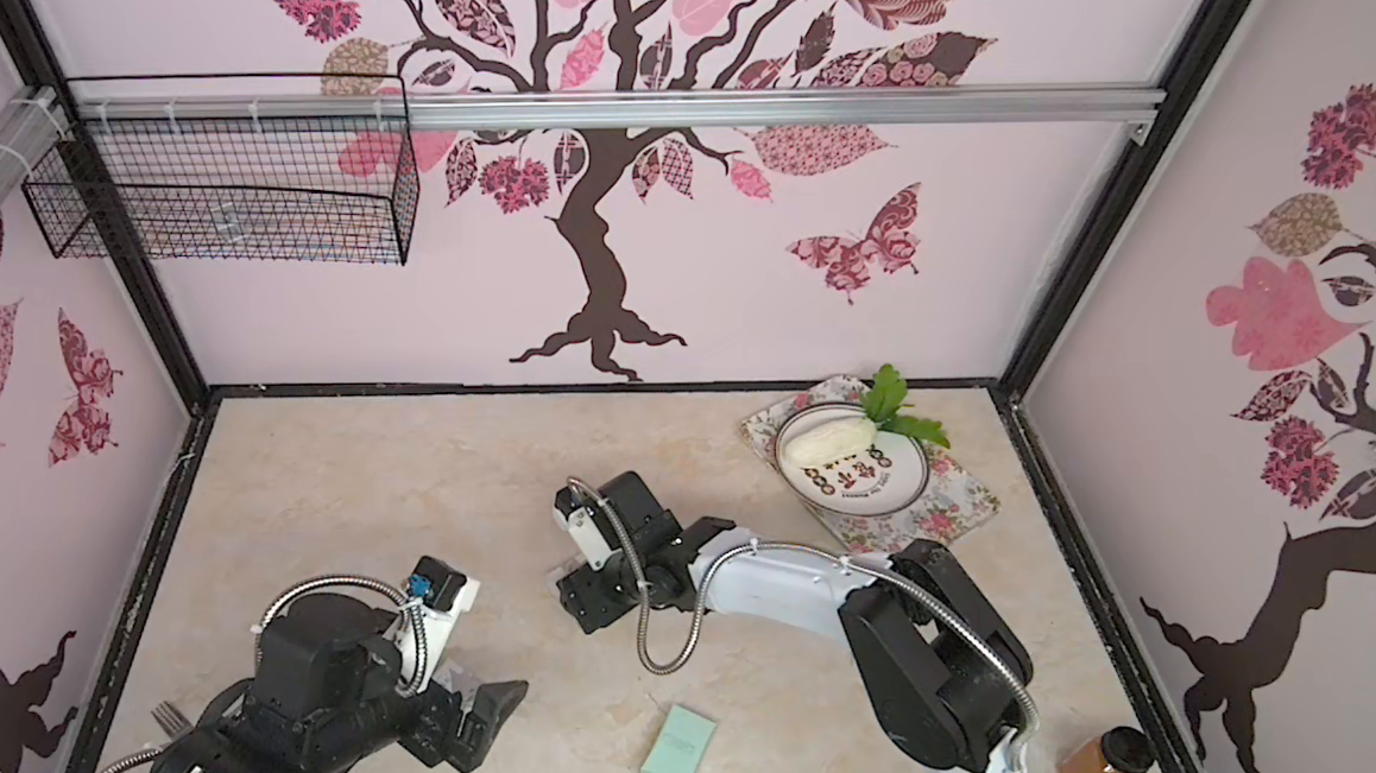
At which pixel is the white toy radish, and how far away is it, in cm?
(887, 394), 116.5 cm
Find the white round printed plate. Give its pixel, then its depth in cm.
(896, 466), 113.1 cm
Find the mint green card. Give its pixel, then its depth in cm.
(685, 736), 88.5 cm
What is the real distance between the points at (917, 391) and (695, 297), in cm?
34.9
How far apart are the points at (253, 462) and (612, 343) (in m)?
0.517
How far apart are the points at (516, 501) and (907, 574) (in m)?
0.597
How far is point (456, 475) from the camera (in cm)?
114.0
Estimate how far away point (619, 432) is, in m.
1.186
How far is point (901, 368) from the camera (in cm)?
117.0
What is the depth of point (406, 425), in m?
1.201
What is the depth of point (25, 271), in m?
0.840
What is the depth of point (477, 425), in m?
1.199
